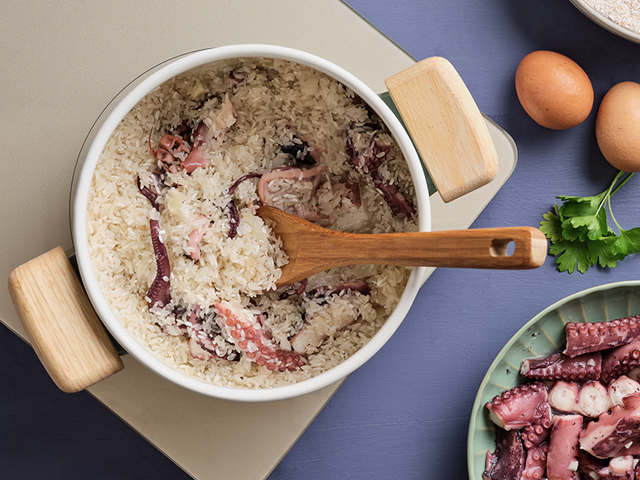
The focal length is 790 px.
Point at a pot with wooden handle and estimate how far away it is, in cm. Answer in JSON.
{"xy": [79, 307], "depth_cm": 40.6}
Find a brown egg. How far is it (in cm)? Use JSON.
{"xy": [630, 127], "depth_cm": 54.0}
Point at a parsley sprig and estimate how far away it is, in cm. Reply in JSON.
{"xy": [593, 231], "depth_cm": 55.3}
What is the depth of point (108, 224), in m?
0.42
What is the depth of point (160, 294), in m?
0.43
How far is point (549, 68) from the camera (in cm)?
53.4
